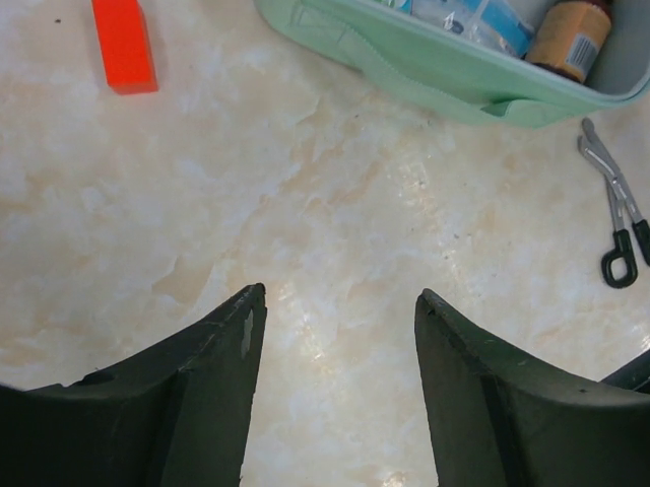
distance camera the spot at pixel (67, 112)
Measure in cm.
Maybe 28.3 centimetres.

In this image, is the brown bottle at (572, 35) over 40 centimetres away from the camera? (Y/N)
N

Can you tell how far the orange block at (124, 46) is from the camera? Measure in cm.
It's roughly 26.3 centimetres from the lens.

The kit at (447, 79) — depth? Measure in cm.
Close to 27.5 centimetres.

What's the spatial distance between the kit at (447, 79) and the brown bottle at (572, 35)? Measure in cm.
Just about 9.4 centimetres.

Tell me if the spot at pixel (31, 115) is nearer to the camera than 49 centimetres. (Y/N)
Y

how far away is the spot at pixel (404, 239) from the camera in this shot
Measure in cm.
I'd estimate 33.0 centimetres.

